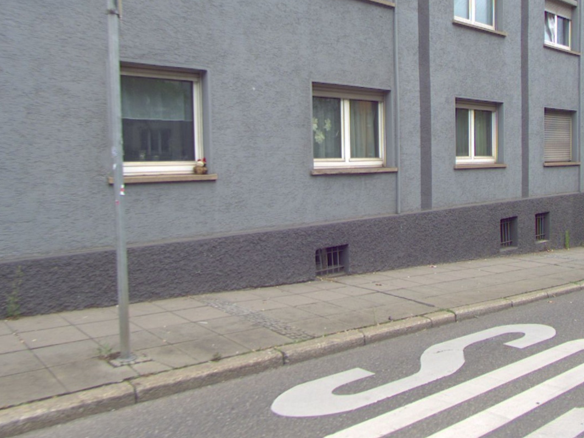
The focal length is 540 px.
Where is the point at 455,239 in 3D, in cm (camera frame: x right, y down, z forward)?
(306, 36, 1020)

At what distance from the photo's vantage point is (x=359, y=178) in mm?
8524

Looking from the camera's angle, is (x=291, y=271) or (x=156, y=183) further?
(x=291, y=271)

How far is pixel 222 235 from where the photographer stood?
6901 millimetres

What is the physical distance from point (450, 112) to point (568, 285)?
3556mm

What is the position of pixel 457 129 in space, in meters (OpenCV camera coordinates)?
(3.11, -1.62, 10.18)

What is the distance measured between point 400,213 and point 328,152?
1.61 metres

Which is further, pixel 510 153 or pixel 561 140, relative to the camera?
pixel 561 140

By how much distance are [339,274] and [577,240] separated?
8.32 meters

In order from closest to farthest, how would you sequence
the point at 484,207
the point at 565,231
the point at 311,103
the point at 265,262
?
the point at 265,262, the point at 311,103, the point at 484,207, the point at 565,231

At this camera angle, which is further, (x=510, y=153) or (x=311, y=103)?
(x=510, y=153)

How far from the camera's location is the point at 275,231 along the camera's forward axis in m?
7.41

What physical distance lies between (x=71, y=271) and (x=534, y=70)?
35.0ft

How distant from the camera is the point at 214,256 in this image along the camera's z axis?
681cm

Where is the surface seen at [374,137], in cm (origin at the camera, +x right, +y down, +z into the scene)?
(140, -132, 919)

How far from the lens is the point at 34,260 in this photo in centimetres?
548

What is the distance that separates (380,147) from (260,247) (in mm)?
3098

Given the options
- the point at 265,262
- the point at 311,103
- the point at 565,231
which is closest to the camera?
the point at 265,262

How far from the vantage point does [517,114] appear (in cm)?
1161

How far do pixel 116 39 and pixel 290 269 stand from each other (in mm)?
4323

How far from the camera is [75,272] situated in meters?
5.75

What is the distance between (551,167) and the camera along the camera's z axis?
41.8 feet

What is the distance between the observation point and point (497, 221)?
11114mm
